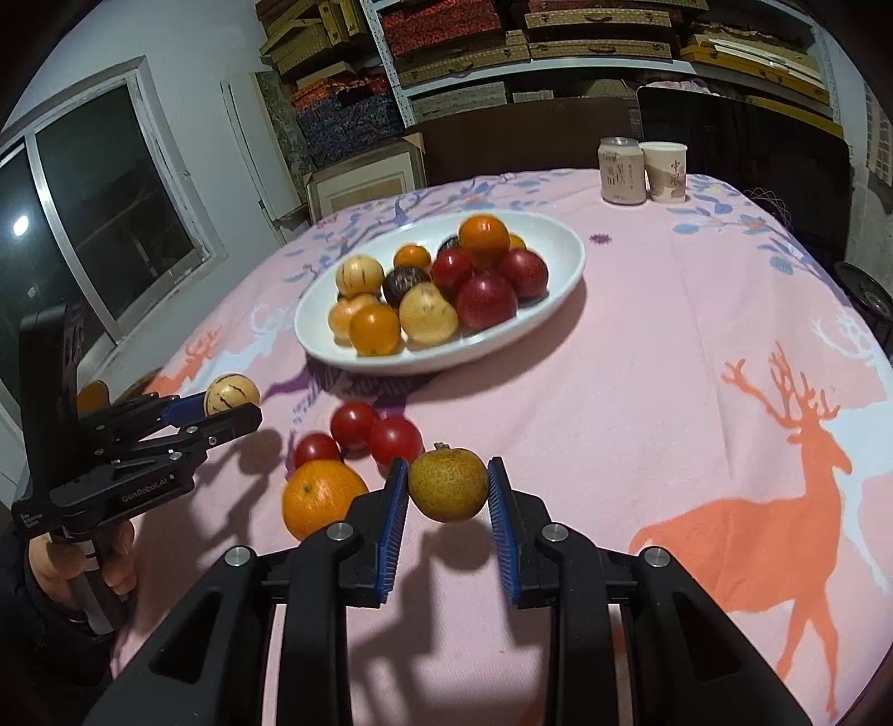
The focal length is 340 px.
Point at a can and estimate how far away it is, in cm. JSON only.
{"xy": [621, 159], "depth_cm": 33.5}
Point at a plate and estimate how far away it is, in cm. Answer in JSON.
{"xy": [556, 243], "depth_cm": 28.4}
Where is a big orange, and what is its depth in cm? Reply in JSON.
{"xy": [317, 495], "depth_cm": 14.4}
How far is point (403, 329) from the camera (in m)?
0.237
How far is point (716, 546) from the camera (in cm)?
10.3
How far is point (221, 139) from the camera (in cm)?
97.9
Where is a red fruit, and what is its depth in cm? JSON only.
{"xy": [488, 301], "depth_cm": 21.4}
